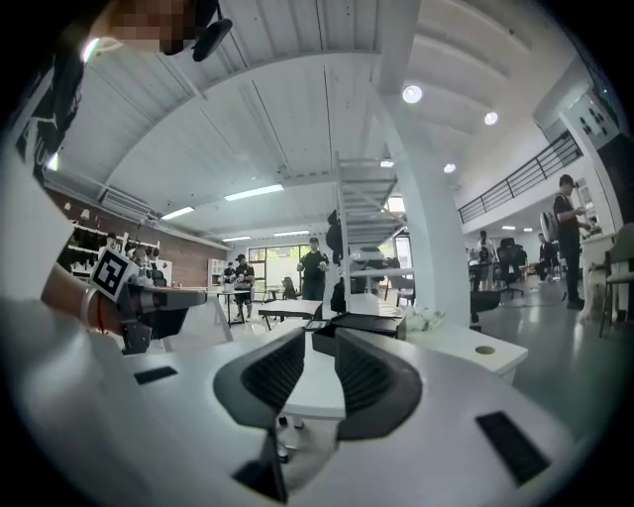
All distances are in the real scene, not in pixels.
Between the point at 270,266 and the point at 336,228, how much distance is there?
13.577ft

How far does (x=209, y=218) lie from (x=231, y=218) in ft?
2.378

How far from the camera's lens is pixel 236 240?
498.5 centimetres

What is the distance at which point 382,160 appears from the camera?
1.054 metres

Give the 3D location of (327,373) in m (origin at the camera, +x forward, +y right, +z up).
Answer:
(0.309, 0.021, -0.297)

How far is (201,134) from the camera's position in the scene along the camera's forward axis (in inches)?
55.72

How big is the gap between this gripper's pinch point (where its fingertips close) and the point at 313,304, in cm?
192.4

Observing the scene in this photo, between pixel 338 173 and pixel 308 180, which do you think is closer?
pixel 338 173

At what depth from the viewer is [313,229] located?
4.988m

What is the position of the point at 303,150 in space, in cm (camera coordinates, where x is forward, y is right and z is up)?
(205.3, -23.8, 163.4)

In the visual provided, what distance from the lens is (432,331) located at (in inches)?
18.02

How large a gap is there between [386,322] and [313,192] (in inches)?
129.57

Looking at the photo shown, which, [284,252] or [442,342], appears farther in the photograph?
[284,252]

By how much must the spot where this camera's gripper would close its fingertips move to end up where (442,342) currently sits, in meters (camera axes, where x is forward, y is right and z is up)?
(0.255, 0.412, -0.237)

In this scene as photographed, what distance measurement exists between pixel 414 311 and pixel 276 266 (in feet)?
15.022

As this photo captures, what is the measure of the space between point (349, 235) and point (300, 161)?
66.45 inches

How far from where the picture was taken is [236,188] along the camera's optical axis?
2.841 meters

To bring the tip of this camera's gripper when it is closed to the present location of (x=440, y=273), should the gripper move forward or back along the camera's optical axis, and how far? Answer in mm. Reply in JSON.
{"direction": "forward", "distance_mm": 535}

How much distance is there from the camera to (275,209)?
12.999 ft

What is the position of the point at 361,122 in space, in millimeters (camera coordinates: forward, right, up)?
(1565, 565, 1763)

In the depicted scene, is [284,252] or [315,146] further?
[284,252]

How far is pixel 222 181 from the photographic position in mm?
2549

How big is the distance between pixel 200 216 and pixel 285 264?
121.63 inches

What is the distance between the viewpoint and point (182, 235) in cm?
400.3

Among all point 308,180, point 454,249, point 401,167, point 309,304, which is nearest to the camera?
point 454,249

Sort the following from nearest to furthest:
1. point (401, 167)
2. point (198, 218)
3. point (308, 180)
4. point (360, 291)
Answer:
point (401, 167)
point (308, 180)
point (360, 291)
point (198, 218)

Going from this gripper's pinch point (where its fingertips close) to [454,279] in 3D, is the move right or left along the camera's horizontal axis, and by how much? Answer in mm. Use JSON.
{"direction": "right", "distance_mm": 724}
